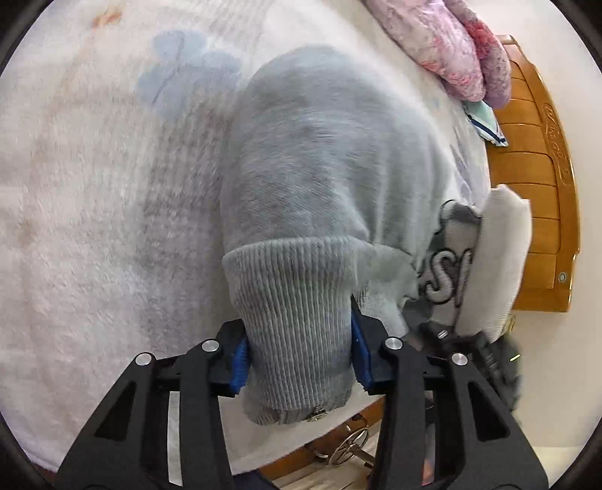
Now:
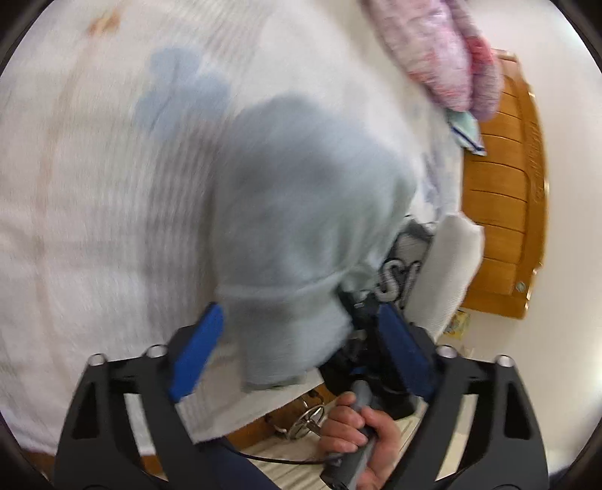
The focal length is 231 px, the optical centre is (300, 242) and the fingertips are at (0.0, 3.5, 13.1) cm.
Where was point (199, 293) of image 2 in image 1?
[215, 293]
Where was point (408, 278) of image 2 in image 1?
[462, 270]
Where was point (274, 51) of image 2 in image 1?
[282, 33]
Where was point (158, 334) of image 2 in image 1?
[160, 344]
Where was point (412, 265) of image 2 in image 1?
[463, 254]
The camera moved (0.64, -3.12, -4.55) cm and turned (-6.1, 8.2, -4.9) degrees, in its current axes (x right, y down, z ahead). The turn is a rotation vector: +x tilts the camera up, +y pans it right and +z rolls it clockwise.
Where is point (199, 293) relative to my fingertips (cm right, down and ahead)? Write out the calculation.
Match in image 1: (215, 293)
Lens distortion: too large to triangulate
Depth by eye ~ 19.1 cm
Right of the camera ~ -9.1 cm
Down from the camera ~ 4.6 cm
From the fingertips = (right, down, depth) - fingertips = (-9.1, 4.6, 19.1) - (0.0, 3.5, 13.1) = (-9.1, 1.1, 6.0) cm
Would closing now pinch that exact spot? no
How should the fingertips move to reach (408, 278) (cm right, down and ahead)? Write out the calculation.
Match in image 1: (462, 270)
Lens distortion: too large to triangulate
Depth by eye ~ 33.0 cm
Right of the camera ~ 16.9 cm
Down from the camera ~ 5.7 cm
From the fingertips = (right, down, depth) - fingertips = (16.9, 5.7, 33.0) - (0.0, 3.5, 13.1) = (16.9, 2.2, 19.9) cm
Would closing now pinch that exact spot? no
